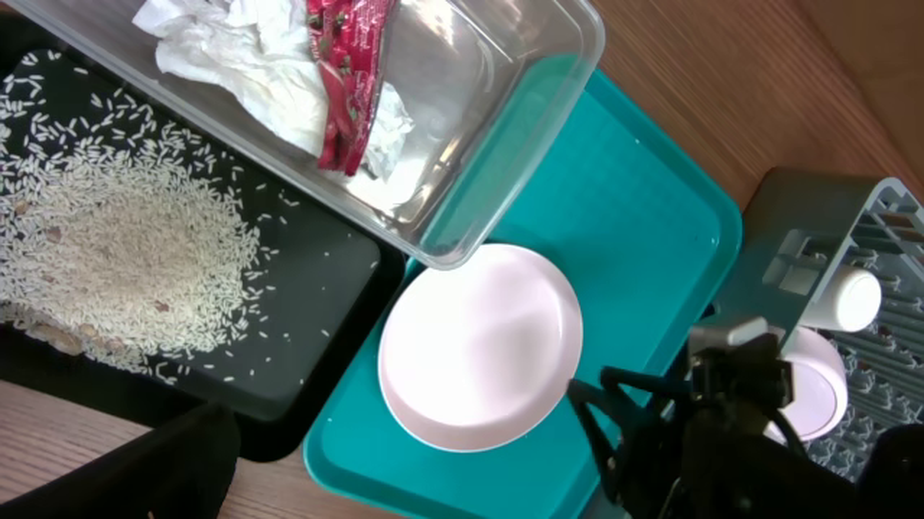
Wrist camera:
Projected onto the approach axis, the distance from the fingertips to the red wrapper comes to 24.8 cm.
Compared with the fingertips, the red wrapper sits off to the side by 7.0 cm to the left.
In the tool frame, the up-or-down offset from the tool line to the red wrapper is 7.8 cm up.
